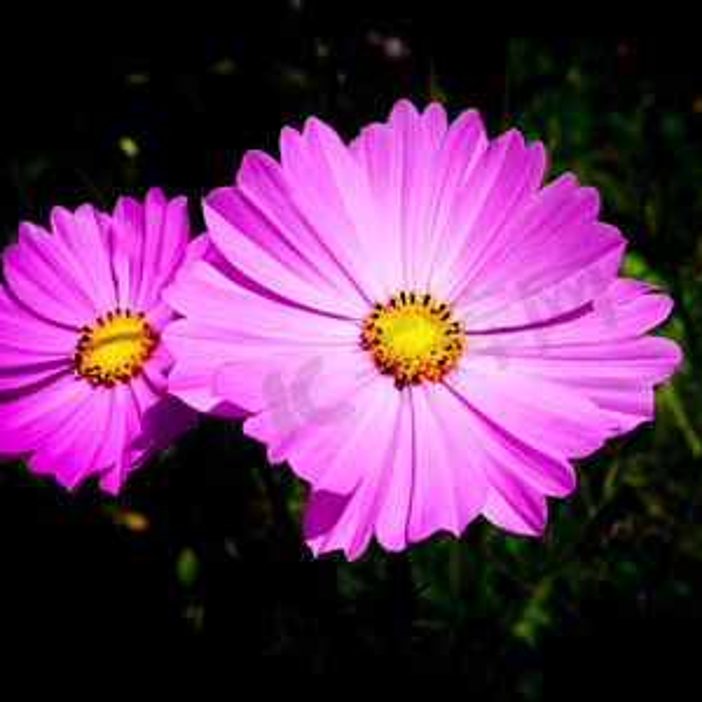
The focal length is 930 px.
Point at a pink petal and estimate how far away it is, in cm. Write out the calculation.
Location: (237, 331)
Edges: (162, 338), (356, 324)
Span in pixels = sqrt((356 - 162)**2 + (338 - 324)**2) = 195 px
True span ~ 2.7 cm
Depth = focal length * true span / span in pixels = 930 * 2.7 / 195 = 12.9 cm
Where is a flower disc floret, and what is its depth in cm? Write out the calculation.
Location: (413, 338)
Edges: (363, 321), (462, 349)
Span in pixels = sqrt((462 - 363)**2 + (349 - 321)**2) = 103 px
True span ~ 1.6 cm
Depth = focal length * true span / span in pixels = 930 * 1.6 / 103 = 14.4 cm
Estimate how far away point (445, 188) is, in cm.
14.2
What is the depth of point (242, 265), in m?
0.130
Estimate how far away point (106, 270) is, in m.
0.150
